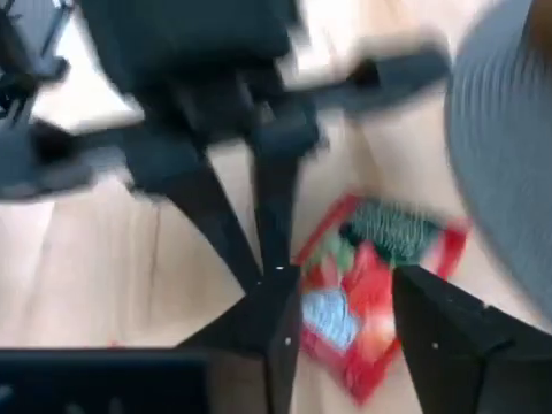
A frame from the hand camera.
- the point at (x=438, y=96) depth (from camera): 8.2 inches
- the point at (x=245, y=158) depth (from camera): 8.5 inches
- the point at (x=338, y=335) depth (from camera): 5.7 inches
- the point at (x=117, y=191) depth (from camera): 9.0 inches
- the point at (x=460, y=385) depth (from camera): 2.6 inches
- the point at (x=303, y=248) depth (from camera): 6.9 inches
